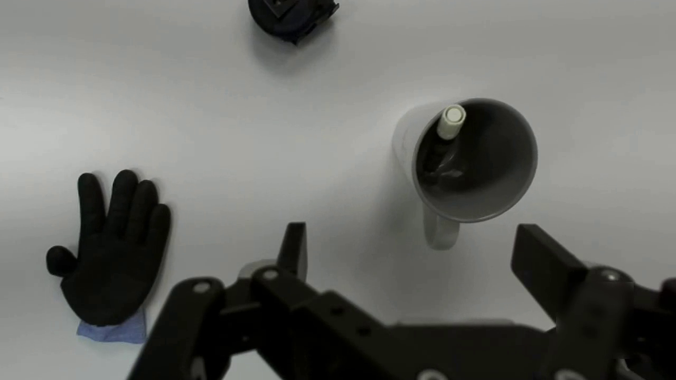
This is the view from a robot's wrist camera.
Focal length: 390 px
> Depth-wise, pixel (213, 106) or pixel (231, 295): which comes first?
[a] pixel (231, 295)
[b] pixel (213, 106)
[a] pixel (231, 295)
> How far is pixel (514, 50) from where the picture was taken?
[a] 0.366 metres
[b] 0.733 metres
[a] 0.366 metres
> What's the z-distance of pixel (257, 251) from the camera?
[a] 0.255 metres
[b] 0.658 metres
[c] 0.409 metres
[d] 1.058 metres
[c] 0.409 metres
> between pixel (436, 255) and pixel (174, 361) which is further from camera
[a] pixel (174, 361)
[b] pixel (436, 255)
[b] pixel (436, 255)
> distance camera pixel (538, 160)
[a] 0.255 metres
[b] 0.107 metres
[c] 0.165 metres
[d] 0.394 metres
[d] 0.394 metres
